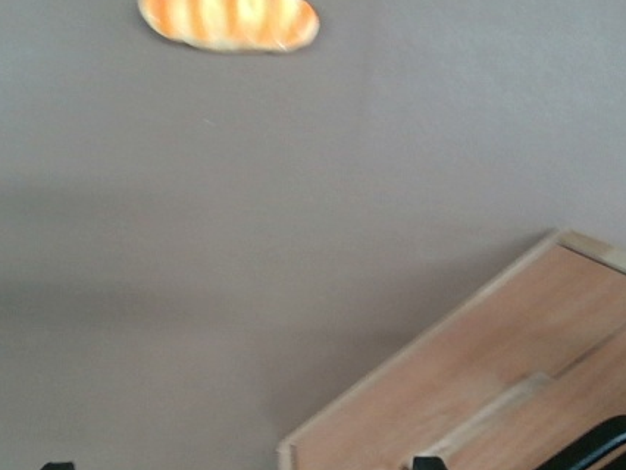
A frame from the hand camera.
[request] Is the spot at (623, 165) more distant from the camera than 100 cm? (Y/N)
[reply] N
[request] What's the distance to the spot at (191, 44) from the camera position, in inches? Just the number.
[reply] 18.5
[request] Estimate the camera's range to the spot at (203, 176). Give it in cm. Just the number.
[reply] 49.3
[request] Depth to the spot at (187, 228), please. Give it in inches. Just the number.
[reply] 19.7
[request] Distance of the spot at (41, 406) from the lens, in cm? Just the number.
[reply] 52.3
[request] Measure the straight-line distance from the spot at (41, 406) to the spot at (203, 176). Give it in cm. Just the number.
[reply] 27.1
